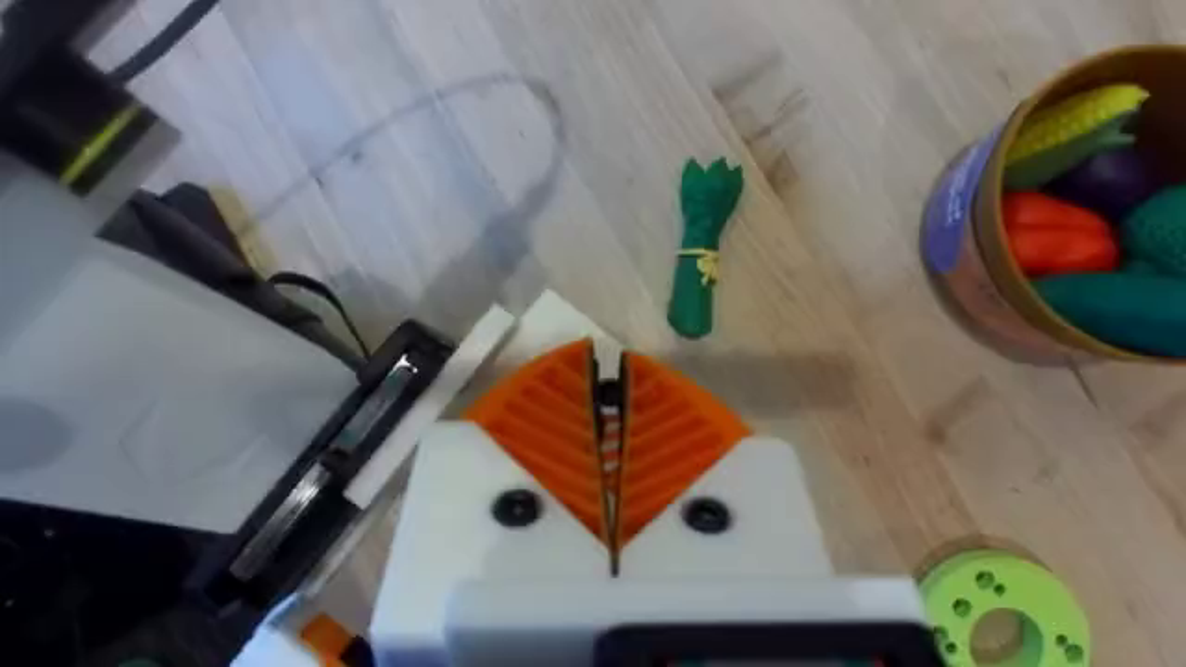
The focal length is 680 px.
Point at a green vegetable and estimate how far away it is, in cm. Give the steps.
Pixel: (703, 245)
Opposite edges: (694, 337), (714, 160)
Apparent span = √((714 − 694)² + (337 − 160)²) = 178 px
Actual span ≈ 9.7 cm
Depth = focal length × actual span / apparent span = 680 × 9.7 / 178 = 37.1 cm
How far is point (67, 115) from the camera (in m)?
0.120
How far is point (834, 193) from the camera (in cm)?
39.1
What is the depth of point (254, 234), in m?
0.405
